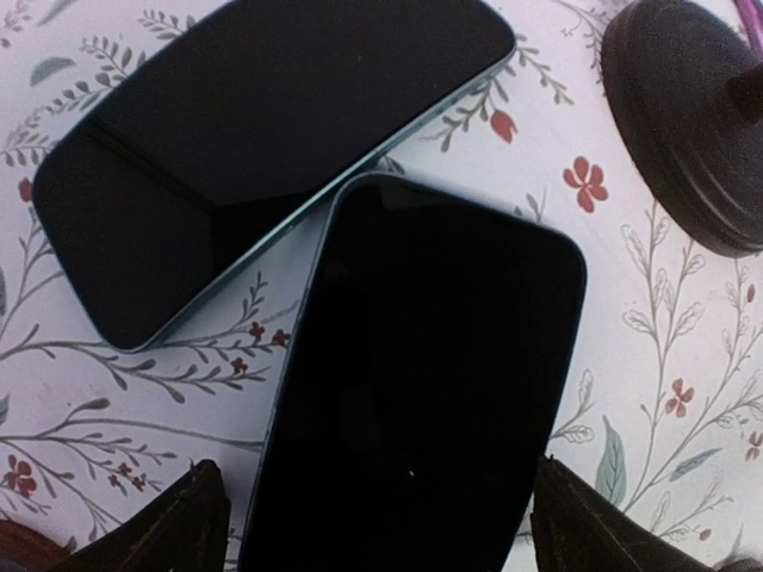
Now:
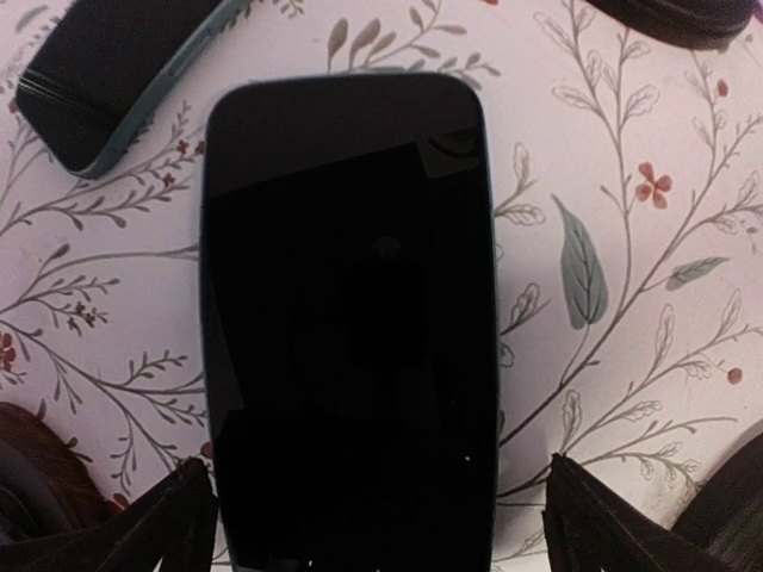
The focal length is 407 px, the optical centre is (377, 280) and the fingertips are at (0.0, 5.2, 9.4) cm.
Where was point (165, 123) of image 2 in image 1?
[235, 296]
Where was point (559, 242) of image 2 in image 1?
[600, 454]
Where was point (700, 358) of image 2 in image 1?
[682, 526]
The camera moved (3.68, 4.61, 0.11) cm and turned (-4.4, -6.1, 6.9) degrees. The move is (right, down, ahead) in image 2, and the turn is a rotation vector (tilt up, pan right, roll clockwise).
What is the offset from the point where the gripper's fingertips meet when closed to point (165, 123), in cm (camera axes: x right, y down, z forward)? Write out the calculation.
In image 1: (235, 296)
Lens distortion: too large to triangulate
Depth: about 10.3 cm
Right of the camera: about -6.3 cm
Down from the camera: about -4.6 cm
From the fingertips = (right, down, depth) - fingertips = (-6.3, -4.6, 10.3) - (0.0, 5.2, 9.4) = (-6.3, -9.8, 0.9) cm
Between the fingers? no
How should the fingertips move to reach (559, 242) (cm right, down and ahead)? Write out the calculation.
In image 1: (600, 454)
Lens distortion: too large to triangulate
Depth: about 9.8 cm
Right of the camera: about 4.7 cm
Down from the camera: about -1.0 cm
From the fingertips = (right, down, depth) - fingertips = (4.7, -1.0, 9.8) - (0.0, 5.2, 9.4) = (4.7, -6.2, 0.4) cm
Between the fingers? no
